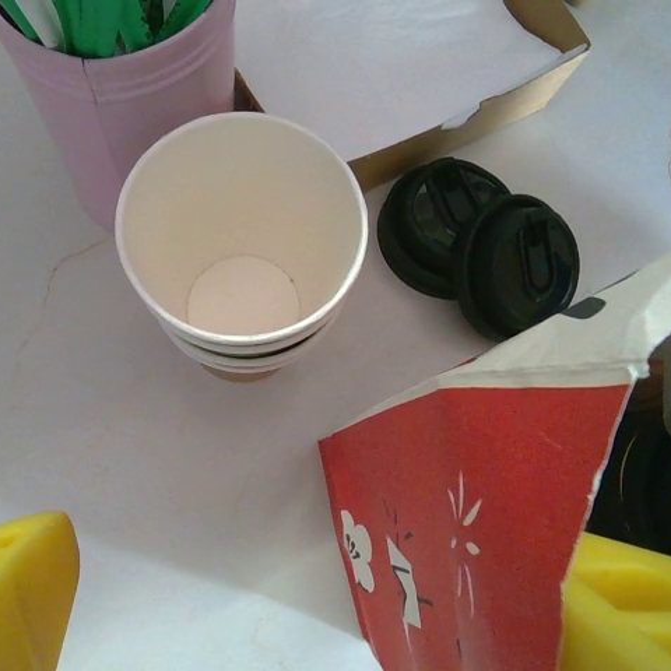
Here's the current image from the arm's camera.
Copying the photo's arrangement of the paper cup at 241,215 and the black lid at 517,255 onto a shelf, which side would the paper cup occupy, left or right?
left
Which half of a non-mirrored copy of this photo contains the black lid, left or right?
right
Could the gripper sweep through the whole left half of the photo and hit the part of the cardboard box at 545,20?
no
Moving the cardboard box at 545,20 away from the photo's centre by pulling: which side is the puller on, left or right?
right
